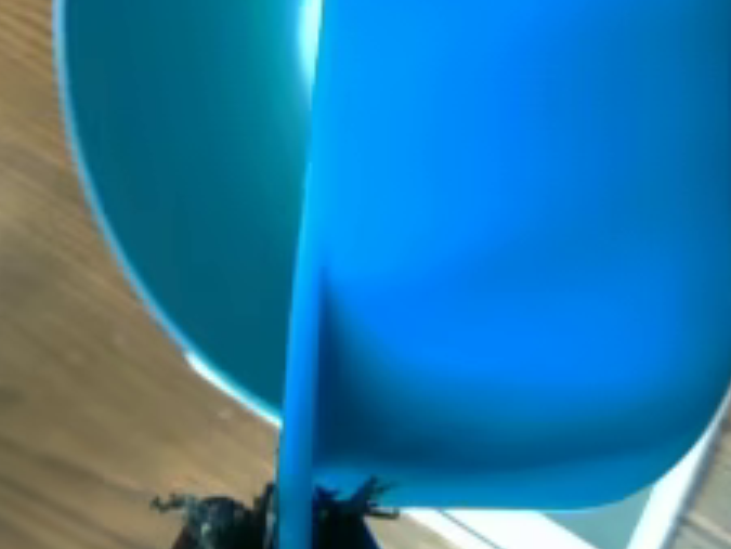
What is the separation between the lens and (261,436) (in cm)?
34.4

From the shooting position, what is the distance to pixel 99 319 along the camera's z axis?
1.224 ft

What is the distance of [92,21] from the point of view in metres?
0.228

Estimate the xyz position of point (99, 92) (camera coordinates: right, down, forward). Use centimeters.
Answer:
(-6.0, -4.1, 23.0)

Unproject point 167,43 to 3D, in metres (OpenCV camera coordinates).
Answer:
(-0.047, -0.054, 0.242)

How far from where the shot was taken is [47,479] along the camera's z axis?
399 mm

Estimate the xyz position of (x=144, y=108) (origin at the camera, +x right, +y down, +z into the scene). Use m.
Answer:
(-0.051, -0.038, 0.238)

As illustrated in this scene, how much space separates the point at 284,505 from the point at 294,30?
0.196 metres

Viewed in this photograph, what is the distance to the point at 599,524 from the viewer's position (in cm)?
27.1

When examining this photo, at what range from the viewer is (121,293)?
36.6cm

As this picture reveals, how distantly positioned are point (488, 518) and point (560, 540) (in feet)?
0.064

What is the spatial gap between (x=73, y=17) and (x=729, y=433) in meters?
0.186

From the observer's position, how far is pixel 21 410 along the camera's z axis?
401 mm

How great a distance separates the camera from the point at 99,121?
23.0cm

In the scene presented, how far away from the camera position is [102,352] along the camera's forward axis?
1.229 ft
